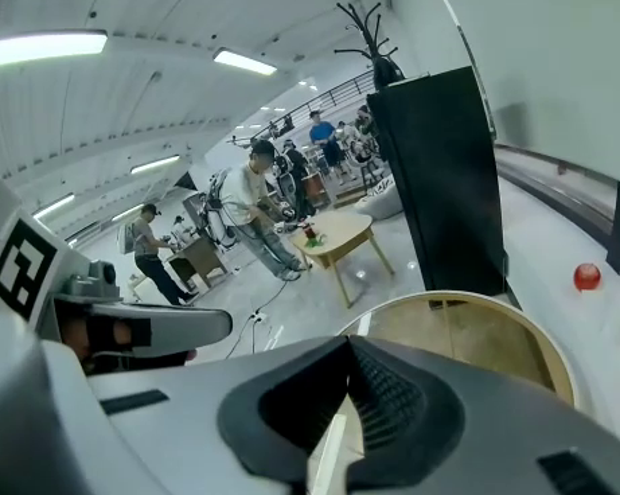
What's the depth of pixel column 198, row 241 in this frame? about 10.8 ft
I want to know how far pixel column 404, row 58 is from the camera. about 6.1 ft
How far off is pixel column 404, row 285 from whoever took this picture? about 4.1 ft
Pixel column 404, row 67 — depth? about 6.3 ft
Where along the depth axis is pixel column 222, row 128, counting from the camera? about 14.1 ft
How do pixel column 447, row 151 and pixel column 199, row 86 compare, which is closer to the camera? pixel column 447, row 151
